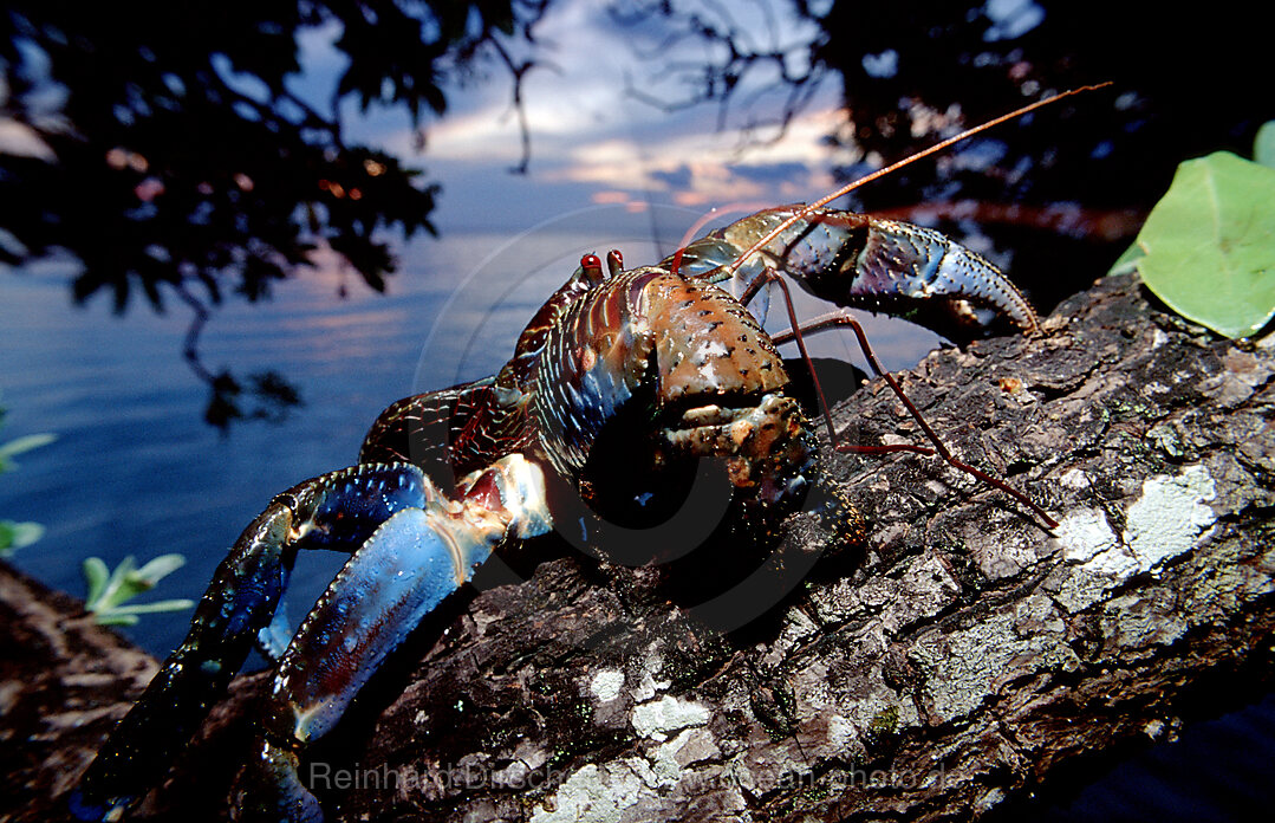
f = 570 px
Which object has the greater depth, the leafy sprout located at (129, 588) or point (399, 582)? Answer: My answer is the leafy sprout located at (129, 588).
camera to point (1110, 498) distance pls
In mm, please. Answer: The depth is 241 mm.
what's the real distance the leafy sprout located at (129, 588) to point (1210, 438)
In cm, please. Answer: That's roughly 70.3 cm.
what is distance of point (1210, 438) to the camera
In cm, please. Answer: I'd say 25.3 cm.
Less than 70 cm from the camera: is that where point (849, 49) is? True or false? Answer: true
